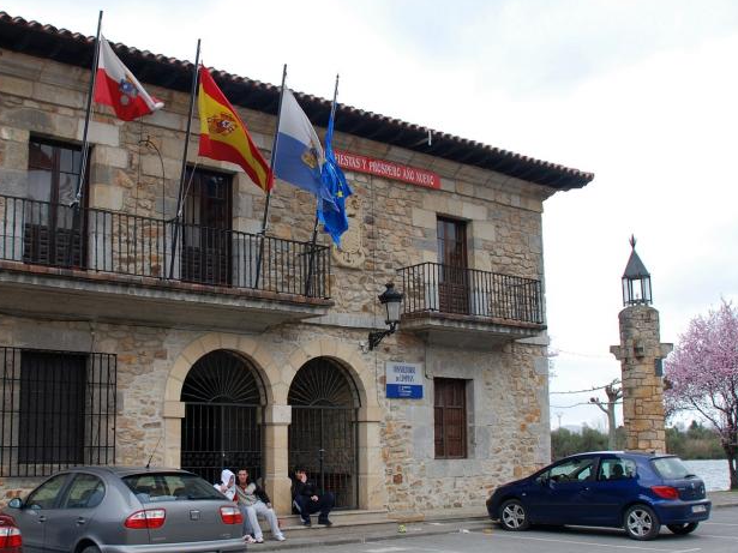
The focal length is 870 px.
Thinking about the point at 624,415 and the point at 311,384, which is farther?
the point at 624,415

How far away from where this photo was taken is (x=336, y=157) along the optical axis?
638 inches

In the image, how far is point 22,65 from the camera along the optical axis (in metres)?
12.3

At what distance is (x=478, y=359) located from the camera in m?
18.0

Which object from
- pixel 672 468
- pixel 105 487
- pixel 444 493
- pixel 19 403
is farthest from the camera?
pixel 444 493

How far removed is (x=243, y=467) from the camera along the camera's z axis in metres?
14.7

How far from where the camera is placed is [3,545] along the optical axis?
650 cm

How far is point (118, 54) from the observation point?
1280 centimetres

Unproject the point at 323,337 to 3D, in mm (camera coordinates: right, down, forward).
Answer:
(-810, 1085, 15466)

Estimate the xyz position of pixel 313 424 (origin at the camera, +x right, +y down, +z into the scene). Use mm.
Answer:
(-1059, 2838, 16707)

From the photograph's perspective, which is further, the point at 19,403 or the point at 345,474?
the point at 345,474

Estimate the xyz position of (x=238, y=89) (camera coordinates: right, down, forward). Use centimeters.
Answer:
(-216, -310, 1440)

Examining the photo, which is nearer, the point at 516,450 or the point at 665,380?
the point at 516,450

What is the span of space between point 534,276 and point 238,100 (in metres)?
8.13

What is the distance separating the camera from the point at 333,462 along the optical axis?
53.8 ft

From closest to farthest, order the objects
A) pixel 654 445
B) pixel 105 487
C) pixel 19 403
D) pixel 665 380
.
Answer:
pixel 105 487 → pixel 19 403 → pixel 654 445 → pixel 665 380

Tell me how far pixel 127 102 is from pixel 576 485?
9.20m

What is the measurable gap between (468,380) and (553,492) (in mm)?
3736

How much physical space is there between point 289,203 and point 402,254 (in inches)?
108

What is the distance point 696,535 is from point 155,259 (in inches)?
373

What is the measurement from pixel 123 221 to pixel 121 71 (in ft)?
7.31

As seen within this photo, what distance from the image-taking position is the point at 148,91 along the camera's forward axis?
538 inches

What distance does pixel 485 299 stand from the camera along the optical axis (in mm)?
18199
